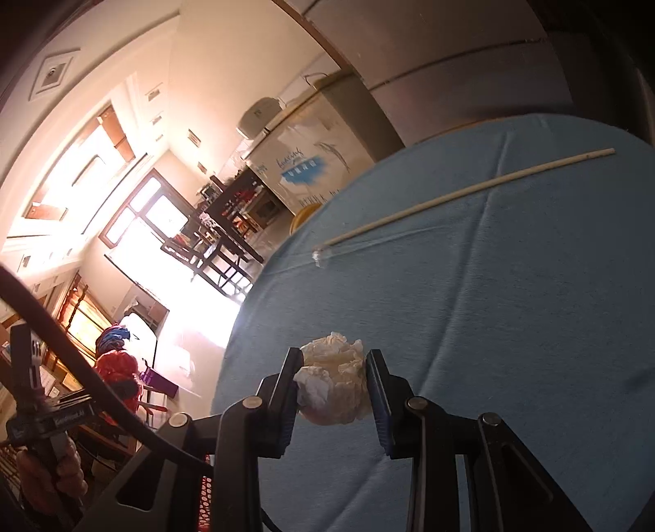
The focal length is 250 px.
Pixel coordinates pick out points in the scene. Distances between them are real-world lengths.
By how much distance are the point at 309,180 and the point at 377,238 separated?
1.119 metres

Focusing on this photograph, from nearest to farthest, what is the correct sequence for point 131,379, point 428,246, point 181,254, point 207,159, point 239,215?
point 131,379 < point 428,246 < point 181,254 < point 239,215 < point 207,159

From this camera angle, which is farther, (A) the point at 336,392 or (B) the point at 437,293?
(B) the point at 437,293

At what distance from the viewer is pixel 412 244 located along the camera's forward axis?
11.49 inches

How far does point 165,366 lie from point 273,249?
200.5 cm

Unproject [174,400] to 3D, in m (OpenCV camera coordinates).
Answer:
(-1.465, 1.048, 1.858)

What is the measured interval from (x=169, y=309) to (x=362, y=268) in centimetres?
498.2

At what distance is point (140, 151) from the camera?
3294 millimetres

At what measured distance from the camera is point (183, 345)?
2.533 metres

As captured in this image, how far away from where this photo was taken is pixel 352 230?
0.409 meters

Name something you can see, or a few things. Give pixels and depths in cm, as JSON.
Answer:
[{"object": "white paper wad", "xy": [333, 381], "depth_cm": 10.0}]

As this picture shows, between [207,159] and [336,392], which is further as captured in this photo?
[207,159]

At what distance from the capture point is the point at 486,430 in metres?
0.057

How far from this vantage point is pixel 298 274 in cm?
42.8

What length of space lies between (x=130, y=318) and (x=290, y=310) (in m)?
4.217

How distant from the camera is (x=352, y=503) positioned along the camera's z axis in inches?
5.57

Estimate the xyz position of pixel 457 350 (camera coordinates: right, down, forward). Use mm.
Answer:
(102, 50, 178)

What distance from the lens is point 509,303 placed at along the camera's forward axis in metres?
0.170
